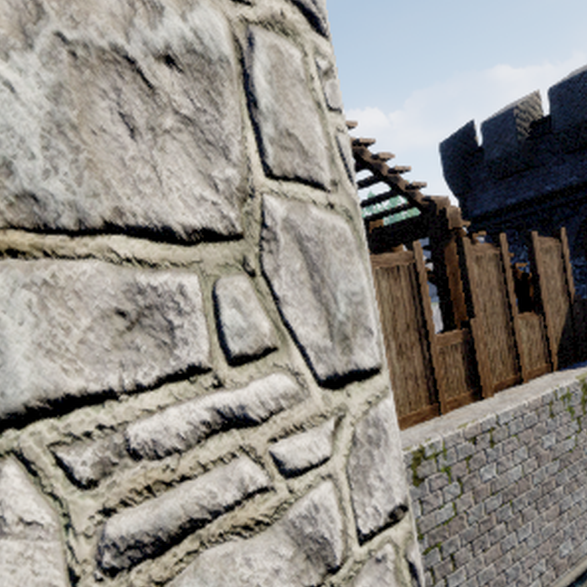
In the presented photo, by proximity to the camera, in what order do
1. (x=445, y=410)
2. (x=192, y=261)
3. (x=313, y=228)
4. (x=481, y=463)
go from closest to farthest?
1. (x=192, y=261)
2. (x=313, y=228)
3. (x=481, y=463)
4. (x=445, y=410)

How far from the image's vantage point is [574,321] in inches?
421

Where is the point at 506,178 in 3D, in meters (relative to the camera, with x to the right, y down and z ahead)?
(6.63, -3.46, 20.86)

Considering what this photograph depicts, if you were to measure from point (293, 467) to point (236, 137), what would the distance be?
1133 mm

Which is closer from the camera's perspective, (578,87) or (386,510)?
(386,510)

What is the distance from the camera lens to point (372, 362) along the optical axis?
2.75 metres

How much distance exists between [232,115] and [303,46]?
694mm

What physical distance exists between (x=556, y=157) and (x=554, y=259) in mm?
9814

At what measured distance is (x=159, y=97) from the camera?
1892mm

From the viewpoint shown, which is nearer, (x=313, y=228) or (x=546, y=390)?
(x=313, y=228)

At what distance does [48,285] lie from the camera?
4.72 feet

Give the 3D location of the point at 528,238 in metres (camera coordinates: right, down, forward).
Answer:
(3.60, -0.79, 10.17)

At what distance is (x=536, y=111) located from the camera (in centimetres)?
2017

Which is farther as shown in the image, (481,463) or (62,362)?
(481,463)

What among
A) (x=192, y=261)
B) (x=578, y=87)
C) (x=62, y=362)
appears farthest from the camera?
(x=578, y=87)

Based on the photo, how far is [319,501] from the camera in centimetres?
222

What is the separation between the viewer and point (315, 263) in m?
2.48

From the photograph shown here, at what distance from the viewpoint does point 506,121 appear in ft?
65.5

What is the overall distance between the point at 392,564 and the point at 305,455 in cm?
80

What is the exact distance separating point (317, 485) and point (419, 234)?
8.27 m

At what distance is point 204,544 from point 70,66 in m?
1.31

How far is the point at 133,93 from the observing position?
1804 mm

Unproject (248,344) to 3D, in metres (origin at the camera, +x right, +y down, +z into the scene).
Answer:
(-0.15, 0.17, 2.03)
